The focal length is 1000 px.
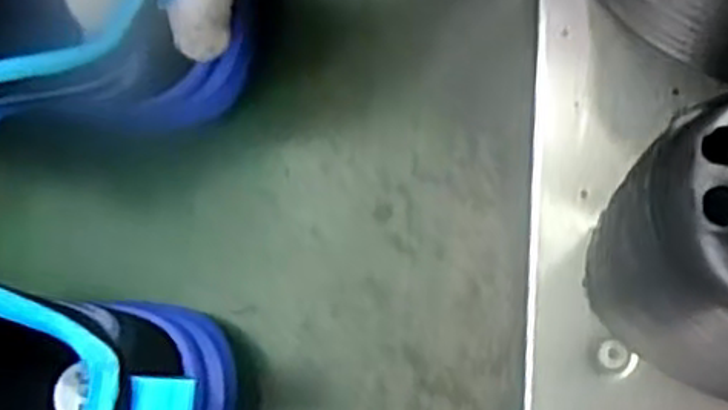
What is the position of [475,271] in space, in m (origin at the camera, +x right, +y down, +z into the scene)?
(0.046, 0.027, 0.409)

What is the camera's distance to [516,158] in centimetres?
41.0

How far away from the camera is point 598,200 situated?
0.38 meters

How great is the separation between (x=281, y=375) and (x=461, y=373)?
76 mm

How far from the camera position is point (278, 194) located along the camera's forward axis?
43.6 centimetres

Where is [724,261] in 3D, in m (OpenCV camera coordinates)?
(0.089, 0.014, 0.240)

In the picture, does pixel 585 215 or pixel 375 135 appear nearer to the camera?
pixel 585 215

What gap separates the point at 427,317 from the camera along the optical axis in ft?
1.35

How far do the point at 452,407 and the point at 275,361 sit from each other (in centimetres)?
7.8

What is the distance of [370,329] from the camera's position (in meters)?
0.41

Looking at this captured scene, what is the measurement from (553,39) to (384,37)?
0.09 meters

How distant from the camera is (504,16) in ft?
1.40

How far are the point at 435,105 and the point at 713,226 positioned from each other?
0.663 feet

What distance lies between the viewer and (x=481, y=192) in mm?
412

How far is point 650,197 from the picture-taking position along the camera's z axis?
0.26m

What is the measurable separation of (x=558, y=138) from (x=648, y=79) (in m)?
0.04

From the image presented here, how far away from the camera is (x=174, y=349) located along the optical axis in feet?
1.28

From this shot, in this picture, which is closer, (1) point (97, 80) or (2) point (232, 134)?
(1) point (97, 80)

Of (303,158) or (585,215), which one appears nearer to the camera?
(585,215)

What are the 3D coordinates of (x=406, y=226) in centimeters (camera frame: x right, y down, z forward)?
(1.8, 0.9, 41.7)

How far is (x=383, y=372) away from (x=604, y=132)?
5.21 inches
